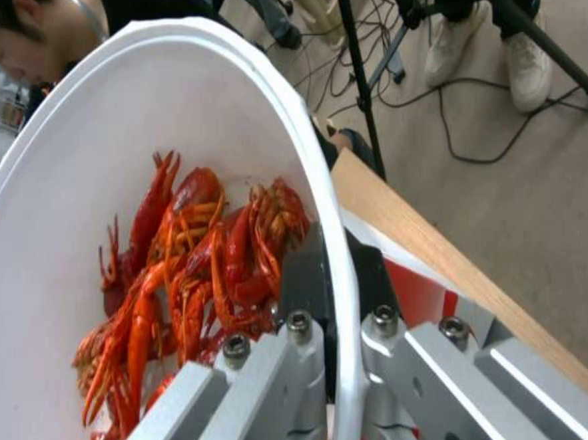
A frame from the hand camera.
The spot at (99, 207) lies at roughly 234 millimeters from the camera.
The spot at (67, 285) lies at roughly 233 millimeters from the camera.
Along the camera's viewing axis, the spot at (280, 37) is 2081 millimeters out.
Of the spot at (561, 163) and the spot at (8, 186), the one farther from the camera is the spot at (561, 163).
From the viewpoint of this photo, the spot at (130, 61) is 187 millimeters away.
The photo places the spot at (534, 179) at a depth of 1038 millimeters.
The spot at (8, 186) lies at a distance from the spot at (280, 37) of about 2064 millimeters.
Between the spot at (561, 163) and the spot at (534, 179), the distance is 78 millimeters.
